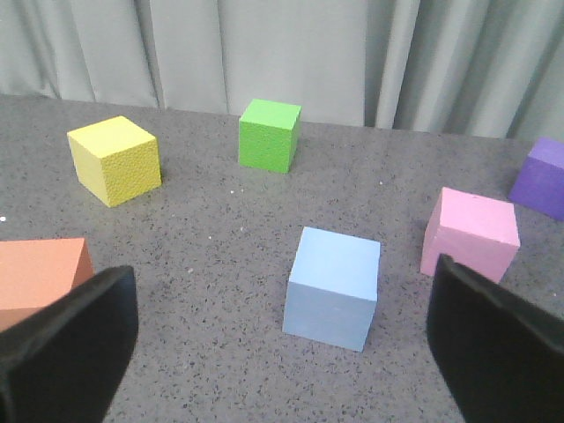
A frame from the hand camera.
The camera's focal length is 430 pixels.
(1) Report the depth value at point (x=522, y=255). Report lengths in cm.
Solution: 42.7 centimeters or so.
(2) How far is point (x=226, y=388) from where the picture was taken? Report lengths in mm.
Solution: Around 296 millimeters.
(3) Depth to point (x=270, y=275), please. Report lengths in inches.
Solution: Close to 15.0 inches.
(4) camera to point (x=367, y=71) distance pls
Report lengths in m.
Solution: 0.590 meters or so.
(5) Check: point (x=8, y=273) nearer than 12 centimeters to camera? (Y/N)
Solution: N
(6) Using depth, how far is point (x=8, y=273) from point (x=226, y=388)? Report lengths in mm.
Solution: About 161 millimeters apart.
